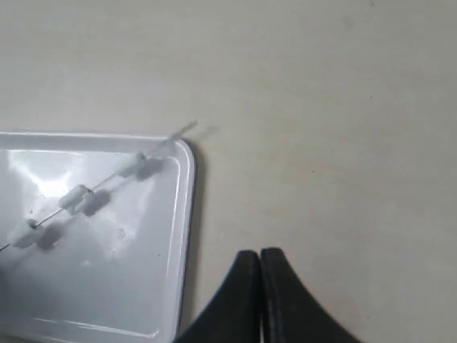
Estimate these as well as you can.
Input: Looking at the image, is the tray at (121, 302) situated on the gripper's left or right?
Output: left
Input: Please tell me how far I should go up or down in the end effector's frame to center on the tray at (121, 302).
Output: Down by 16.0 cm
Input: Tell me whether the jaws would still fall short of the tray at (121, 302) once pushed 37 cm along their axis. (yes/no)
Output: No
